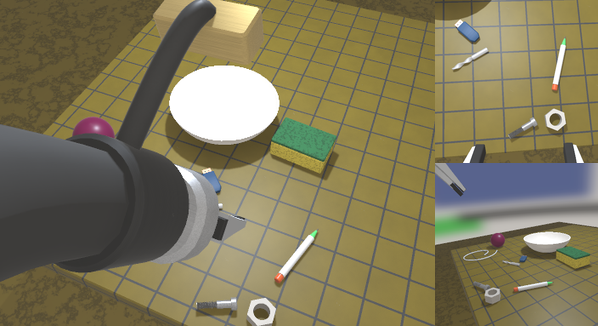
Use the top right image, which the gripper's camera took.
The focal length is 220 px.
Query: Along the viewing direction, how far away is the plug near (467, 31)?
(1) 88.7cm
(2) 26.6cm
(3) 39.7cm
(4) 59.3cm
Result: 3
Query: Along the viewing direction, how far away is the bolt near (524, 127)?
(1) 36.4cm
(2) 18.3cm
Result: 1
Query: Along the viewing direction, how far away is the spot at pixel (586, 150)?
(1) 65.4cm
(2) 127.6cm
(3) 249.2cm
Result: 2
Query: Along the viewing direction, how far away is the pen near (559, 65)?
(1) 78.2cm
(2) 38.5cm
Result: 2
Query: Along the viewing direction, how far away is the nut near (561, 116)?
(1) 162.7cm
(2) 76.9cm
(3) 36.3cm
(4) 17.1cm
Result: 3
